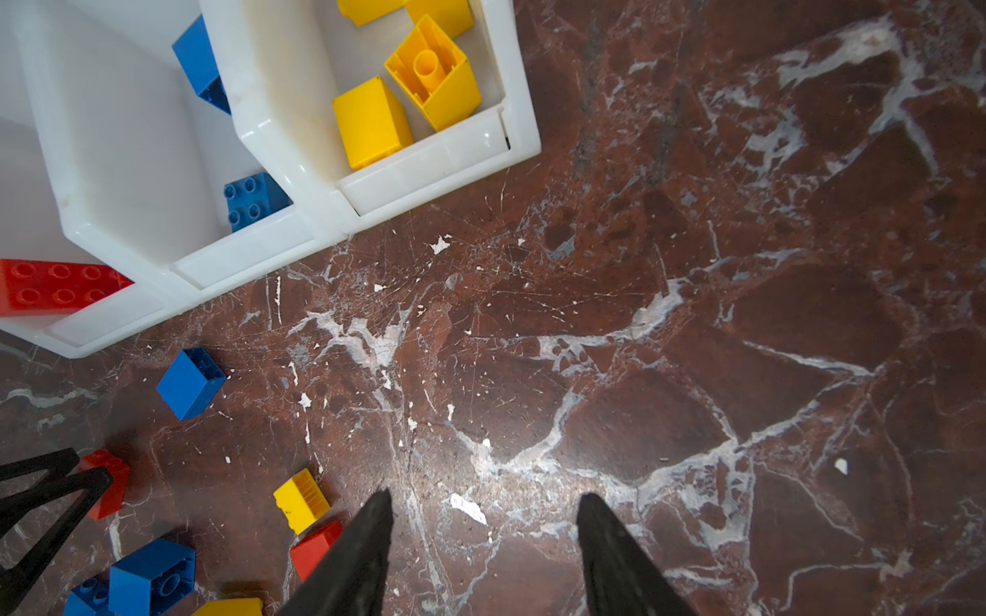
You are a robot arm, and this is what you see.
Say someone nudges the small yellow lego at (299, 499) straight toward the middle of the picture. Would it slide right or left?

Right

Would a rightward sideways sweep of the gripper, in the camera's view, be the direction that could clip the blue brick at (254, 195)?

No

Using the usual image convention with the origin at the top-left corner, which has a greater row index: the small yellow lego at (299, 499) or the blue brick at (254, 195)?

The small yellow lego

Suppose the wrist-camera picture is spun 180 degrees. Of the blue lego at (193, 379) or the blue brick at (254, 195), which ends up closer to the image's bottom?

The blue brick

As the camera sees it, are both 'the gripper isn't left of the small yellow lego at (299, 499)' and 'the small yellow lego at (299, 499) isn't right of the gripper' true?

Yes

